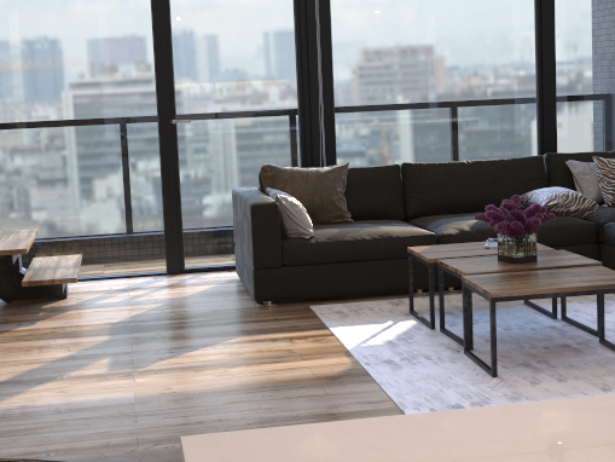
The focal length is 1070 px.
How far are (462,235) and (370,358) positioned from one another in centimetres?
158

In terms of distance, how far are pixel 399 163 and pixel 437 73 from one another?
2.20 feet

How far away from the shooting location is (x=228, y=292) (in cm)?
643

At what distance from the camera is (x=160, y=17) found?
6.88m

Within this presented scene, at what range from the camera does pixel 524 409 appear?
1.69m

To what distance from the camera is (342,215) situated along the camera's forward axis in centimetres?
648

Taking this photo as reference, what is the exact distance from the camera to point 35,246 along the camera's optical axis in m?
6.95

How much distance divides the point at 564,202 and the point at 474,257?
4.63 ft

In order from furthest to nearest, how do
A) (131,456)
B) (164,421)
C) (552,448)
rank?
(164,421) → (131,456) → (552,448)

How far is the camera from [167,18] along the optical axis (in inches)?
272

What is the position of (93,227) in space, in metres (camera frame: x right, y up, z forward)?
(-1.40, 0.02, 7.00)

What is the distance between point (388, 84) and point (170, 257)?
187cm

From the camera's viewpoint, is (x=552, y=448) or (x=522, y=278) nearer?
(x=552, y=448)

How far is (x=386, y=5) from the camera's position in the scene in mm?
7167

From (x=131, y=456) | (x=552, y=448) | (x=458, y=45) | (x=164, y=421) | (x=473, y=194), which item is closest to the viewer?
(x=552, y=448)

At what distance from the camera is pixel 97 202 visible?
698 cm

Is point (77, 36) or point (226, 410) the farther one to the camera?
point (77, 36)

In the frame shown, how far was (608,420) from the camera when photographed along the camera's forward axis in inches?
63.9

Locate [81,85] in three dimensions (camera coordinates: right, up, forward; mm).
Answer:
(-1456, 939, 6871)

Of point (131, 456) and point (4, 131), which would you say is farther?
point (4, 131)

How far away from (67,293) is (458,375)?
292 centimetres

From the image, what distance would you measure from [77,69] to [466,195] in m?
2.61

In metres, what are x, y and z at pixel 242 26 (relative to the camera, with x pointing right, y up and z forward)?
(-0.43, 1.35, 7.01)
